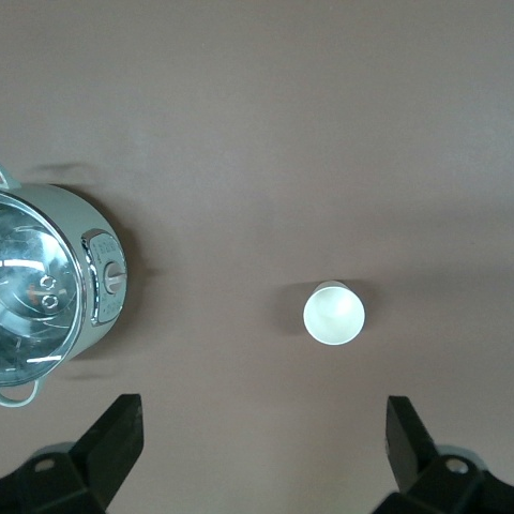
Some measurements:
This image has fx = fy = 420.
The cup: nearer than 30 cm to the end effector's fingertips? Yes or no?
No

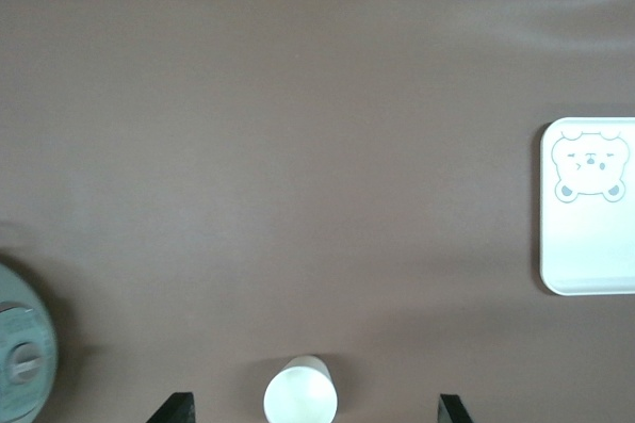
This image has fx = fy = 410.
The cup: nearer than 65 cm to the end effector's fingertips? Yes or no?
Yes

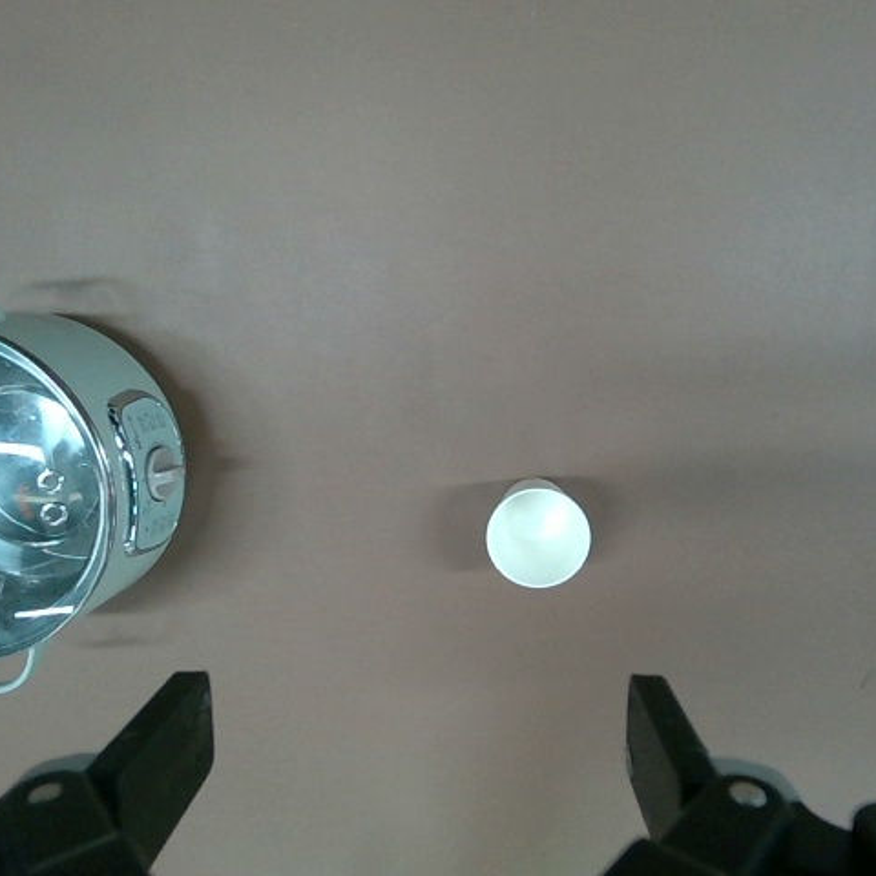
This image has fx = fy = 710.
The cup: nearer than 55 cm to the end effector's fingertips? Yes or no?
Yes

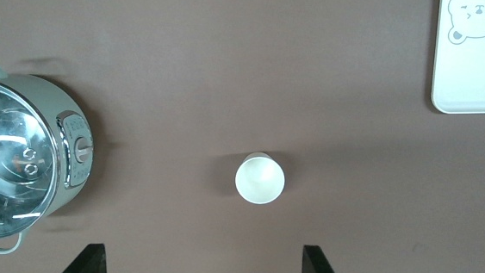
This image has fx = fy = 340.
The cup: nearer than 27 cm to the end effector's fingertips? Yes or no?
No

